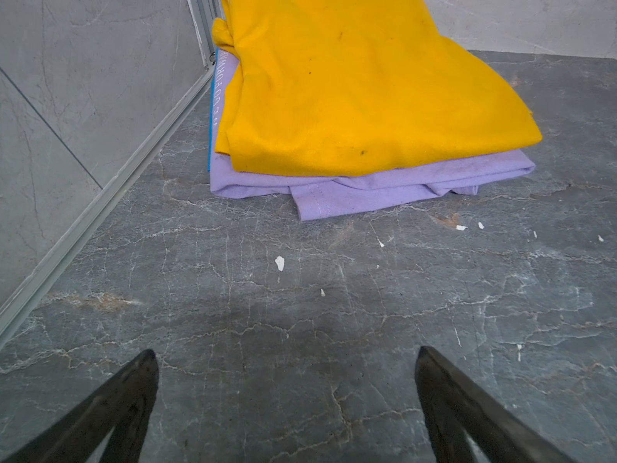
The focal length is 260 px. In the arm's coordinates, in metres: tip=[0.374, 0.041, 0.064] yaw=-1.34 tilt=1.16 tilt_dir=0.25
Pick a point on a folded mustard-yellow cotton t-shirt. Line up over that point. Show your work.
Folded mustard-yellow cotton t-shirt: at (358, 88)
Where the gripper would land: (292, 392)
Gap right in the image ≈ 0.049 m
Gap up in the image ≈ 0.155 m
Image right, in the arm's axes = (cos(yaw), sin(yaw)) = (cos(-1.34), sin(-1.34)) = (0.229, -0.973)
Image up, in the arm's axes = (-sin(yaw), cos(yaw)) = (0.973, 0.229)
Move = gap right × image right + gap up × image up = 0.049 × (0.229, -0.973) + 0.155 × (0.973, 0.229) = (0.162, -0.012) m
Target = tip + move = (0.374, 0.041) + (0.162, -0.012) = (0.536, 0.029) m
Length of the move = √(0.162² + (-0.012)²) = 0.162 m
Lined up before the move (within 0.02 m)? 0.162 ≥ 0.02, so no
